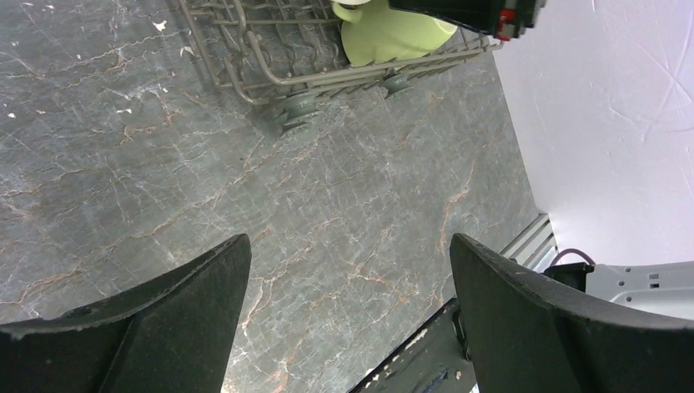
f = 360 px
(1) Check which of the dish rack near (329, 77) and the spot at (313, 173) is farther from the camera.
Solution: the spot at (313, 173)
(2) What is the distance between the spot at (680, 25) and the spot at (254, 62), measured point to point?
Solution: approx. 0.629 m
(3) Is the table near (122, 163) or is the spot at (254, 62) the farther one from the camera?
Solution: the spot at (254, 62)
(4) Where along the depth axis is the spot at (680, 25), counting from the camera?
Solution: approx. 0.524 m
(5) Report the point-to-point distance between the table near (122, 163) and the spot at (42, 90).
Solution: approx. 0.059 m
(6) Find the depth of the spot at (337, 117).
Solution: approx. 0.386 m
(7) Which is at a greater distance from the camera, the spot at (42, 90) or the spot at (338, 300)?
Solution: the spot at (338, 300)
